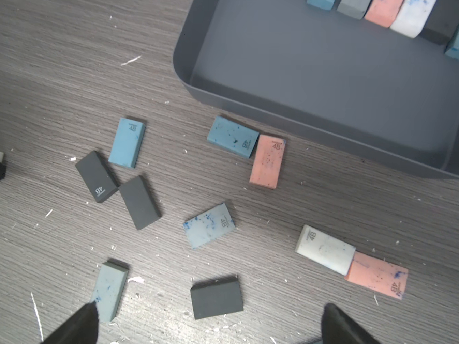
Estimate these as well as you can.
Q1. If y increases upward from the bottom of the image, is the y of the blue eraser at <123, 155> minus the y of the black eraser at <217, 298> positive or negative?
A1. Positive

Q2. The dark grey eraser at <101, 182> sits toward which compass direction, east or west, if this photo was taken with the camera level and looking south?
A2. East

Q3. Seen from the wrist camera, if the arm fetches the blue eraser at <123, 155> and brings it back to the gripper's starting point, is the trip out a move to the left?
A3. Yes

Q4. If this image were mirrored left-to-right, would the black eraser at <217, 298> then be to the right or left of the blue eraser at <123, 155>?
A4. Left

